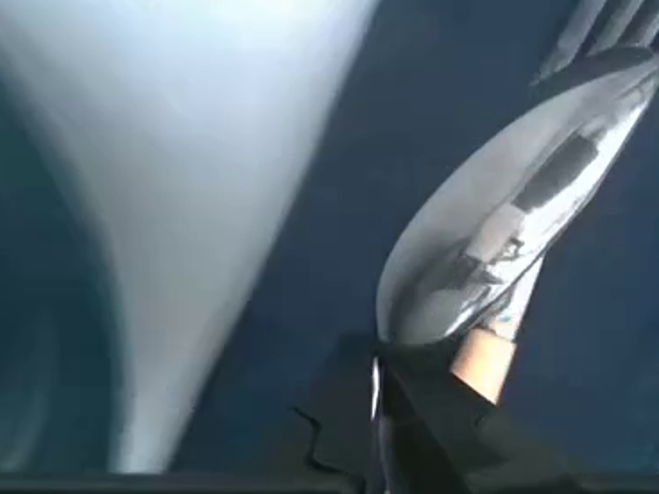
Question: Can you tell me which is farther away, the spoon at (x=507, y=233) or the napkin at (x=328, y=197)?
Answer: The napkin

